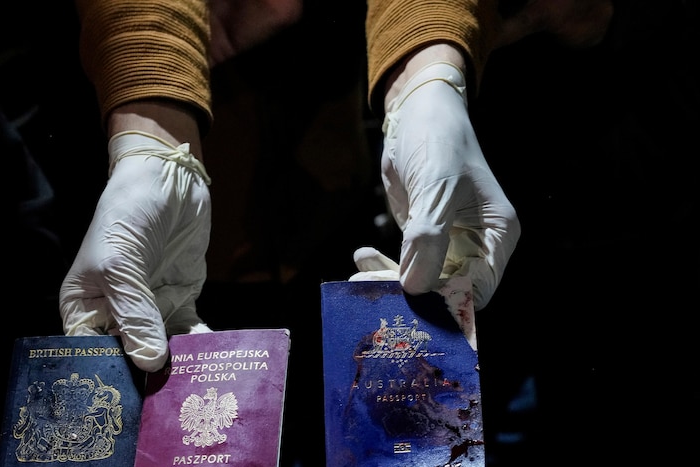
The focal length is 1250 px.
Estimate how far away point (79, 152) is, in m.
0.889
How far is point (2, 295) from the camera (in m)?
0.890
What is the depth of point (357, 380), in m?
0.709
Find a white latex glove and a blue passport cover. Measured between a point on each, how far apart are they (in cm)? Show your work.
White latex glove: at (443, 188), depth ≈ 73.4 cm
Blue passport cover: at (398, 391), depth ≈ 70.5 cm
Offset in the image plane ≈ 12.0 cm
Depth offset = 73.4 − 70.5 = 2.9 cm
Total distance = √(offset in the image plane² + depth offset²) = √(12.0² + 2.9²) = 12.3 cm
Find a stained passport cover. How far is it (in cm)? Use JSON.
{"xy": [213, 433], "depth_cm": 70.9}
